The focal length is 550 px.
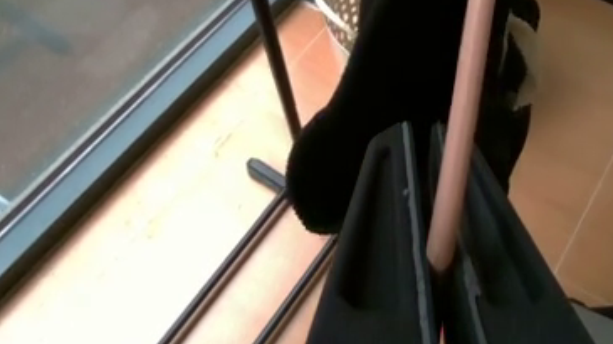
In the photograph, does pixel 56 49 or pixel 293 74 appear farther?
pixel 293 74

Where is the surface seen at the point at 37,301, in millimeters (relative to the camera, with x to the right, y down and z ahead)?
(-602, 293, 1326)

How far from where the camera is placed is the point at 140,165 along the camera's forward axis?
146.2 cm

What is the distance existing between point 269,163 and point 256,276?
0.296m

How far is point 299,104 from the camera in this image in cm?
147.9

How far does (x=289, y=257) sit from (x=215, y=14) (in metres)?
0.671

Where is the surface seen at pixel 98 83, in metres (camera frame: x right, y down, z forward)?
(-0.464, -0.203, 1.302)

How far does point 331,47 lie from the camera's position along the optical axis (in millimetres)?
1551

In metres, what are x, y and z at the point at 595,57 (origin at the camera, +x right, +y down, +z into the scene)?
(0.798, -0.317, 1.408)

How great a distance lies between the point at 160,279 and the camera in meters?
1.308

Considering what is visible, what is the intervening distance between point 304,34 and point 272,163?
42.7 cm

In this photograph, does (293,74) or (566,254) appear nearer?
(566,254)

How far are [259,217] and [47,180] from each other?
0.495 meters

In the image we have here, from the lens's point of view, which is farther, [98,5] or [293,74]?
[293,74]

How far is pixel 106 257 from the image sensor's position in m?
1.357

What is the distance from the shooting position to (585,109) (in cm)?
133.9

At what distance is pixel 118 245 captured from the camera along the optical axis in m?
1.368

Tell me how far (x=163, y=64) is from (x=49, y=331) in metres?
0.672

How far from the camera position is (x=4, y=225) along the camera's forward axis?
1333 millimetres

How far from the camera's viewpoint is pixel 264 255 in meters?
1.287

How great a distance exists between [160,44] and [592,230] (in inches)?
44.29
